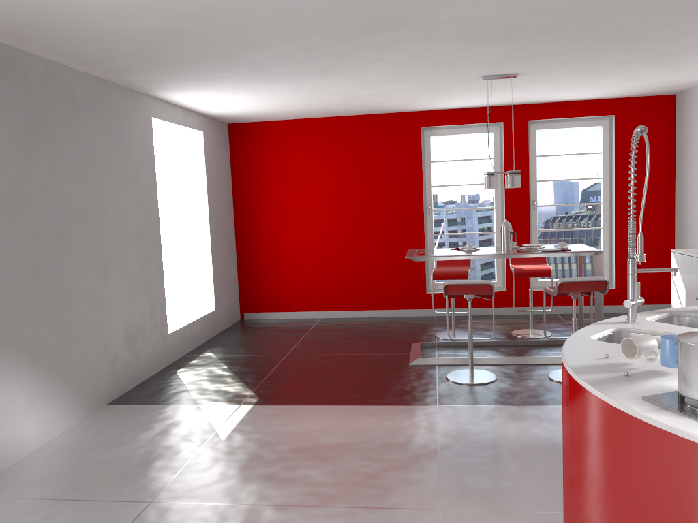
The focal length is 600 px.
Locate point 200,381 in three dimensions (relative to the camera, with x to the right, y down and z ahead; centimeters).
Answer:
(-131, 106, 534)

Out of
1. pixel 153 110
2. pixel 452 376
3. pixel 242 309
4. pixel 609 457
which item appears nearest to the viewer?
pixel 609 457

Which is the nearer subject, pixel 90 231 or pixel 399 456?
pixel 399 456

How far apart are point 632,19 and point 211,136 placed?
4874mm

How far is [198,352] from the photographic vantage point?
21.0 ft

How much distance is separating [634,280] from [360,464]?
70.9 inches

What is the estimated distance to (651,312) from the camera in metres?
3.11

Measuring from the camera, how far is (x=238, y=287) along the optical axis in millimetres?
8100

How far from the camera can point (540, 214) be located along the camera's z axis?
24.9 feet

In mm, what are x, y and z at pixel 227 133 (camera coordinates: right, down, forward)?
(-1581, -1660, 7852)

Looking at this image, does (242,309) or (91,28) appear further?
(242,309)

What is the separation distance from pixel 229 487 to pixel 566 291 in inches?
115

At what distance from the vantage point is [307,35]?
390 cm

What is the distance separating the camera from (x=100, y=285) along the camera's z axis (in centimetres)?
477

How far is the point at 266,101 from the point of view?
631cm

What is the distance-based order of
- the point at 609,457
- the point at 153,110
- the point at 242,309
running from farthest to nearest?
1. the point at 242,309
2. the point at 153,110
3. the point at 609,457

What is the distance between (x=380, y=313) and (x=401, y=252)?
2.75ft

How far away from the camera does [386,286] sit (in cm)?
783

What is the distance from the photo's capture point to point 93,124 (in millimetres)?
4745

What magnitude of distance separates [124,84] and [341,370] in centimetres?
312

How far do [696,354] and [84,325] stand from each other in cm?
411

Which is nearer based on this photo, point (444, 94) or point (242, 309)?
point (444, 94)

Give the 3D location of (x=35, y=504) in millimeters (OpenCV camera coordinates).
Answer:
(-1659, 1288, 3195)
